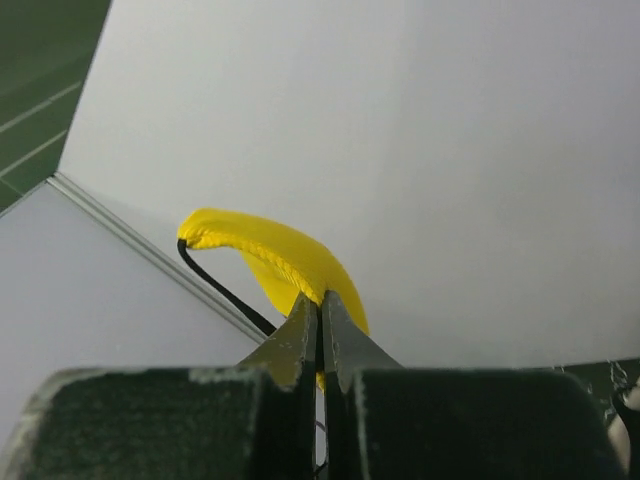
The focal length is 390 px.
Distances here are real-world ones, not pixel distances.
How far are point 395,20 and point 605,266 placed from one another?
424 mm

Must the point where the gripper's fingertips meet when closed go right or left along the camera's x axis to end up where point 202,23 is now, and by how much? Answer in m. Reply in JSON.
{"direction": "left", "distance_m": 0.152}

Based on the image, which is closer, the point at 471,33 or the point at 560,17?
the point at 560,17

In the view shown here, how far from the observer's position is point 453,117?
0.460 meters

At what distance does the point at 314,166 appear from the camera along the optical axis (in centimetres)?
59.1

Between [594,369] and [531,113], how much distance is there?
494 mm

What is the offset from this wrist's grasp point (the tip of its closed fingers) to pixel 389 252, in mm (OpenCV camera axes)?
(113, -6, 515)

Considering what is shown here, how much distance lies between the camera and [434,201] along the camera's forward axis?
0.555 metres

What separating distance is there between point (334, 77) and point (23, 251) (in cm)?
75.9

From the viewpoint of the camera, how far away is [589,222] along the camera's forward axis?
490 mm

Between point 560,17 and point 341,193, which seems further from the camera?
point 341,193

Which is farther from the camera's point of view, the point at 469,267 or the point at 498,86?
the point at 469,267

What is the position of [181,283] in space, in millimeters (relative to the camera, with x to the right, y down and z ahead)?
(-360, 99, 988)

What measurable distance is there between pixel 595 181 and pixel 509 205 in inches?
3.86

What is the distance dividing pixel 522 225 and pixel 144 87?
1.946ft

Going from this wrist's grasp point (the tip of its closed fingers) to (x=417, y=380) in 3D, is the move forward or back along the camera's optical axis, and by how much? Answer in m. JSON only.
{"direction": "back", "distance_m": 0.116}

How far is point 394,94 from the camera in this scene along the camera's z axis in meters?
0.467

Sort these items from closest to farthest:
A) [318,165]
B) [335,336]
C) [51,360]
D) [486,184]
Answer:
1. [335,336]
2. [486,184]
3. [318,165]
4. [51,360]

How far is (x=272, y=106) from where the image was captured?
0.542 metres

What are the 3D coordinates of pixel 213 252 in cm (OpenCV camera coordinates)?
(-24.8, 1.8, 87.8)

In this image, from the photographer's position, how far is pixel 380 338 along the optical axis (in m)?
0.880

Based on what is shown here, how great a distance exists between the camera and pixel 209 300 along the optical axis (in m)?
1.009

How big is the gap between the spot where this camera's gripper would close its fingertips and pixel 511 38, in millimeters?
373

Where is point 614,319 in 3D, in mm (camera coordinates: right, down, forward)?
(443, 115, 590)

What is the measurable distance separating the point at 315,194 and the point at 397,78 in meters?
0.233

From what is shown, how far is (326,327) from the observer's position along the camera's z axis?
10.2 centimetres

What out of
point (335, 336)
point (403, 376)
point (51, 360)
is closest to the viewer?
point (403, 376)
